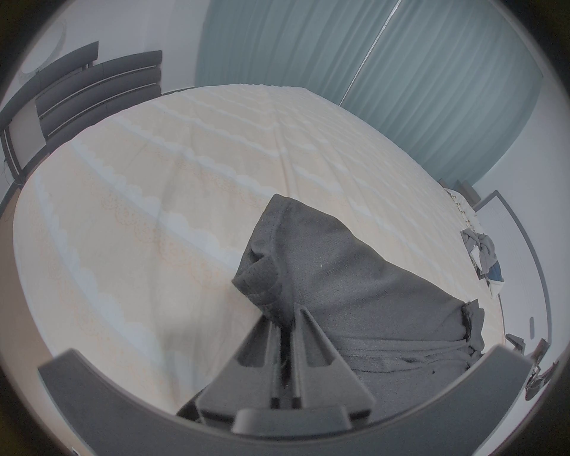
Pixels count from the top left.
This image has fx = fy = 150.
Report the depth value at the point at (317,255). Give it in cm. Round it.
Roughly 12 centimeters
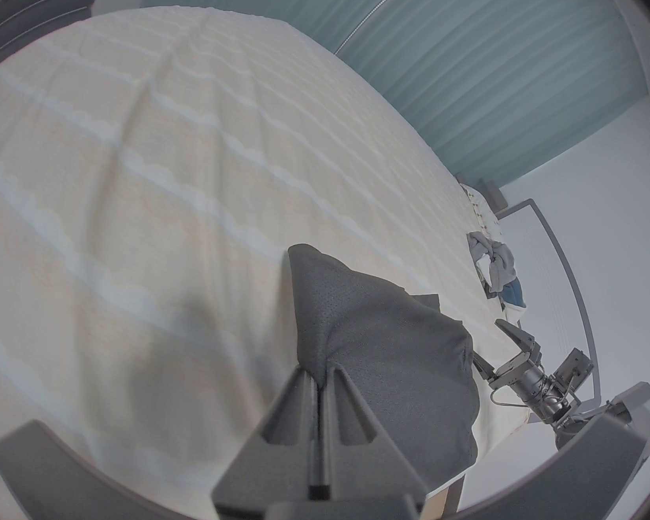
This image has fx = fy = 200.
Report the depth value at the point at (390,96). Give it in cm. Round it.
Roughly 110 centimeters
